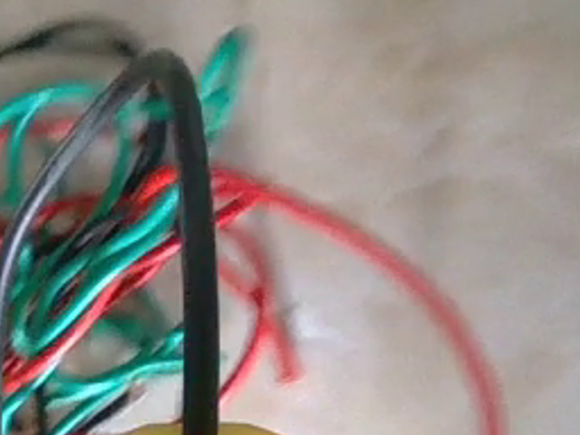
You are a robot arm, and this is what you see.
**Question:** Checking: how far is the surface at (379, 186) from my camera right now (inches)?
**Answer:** about 8.4 inches

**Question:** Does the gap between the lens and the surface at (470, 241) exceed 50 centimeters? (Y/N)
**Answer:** N

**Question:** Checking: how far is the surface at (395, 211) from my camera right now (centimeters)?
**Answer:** about 21.2 centimeters

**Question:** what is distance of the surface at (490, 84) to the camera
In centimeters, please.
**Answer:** about 21.2 centimeters

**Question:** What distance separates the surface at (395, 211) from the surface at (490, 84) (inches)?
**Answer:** about 1.4 inches

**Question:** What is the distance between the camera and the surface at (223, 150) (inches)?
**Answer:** about 8.7 inches

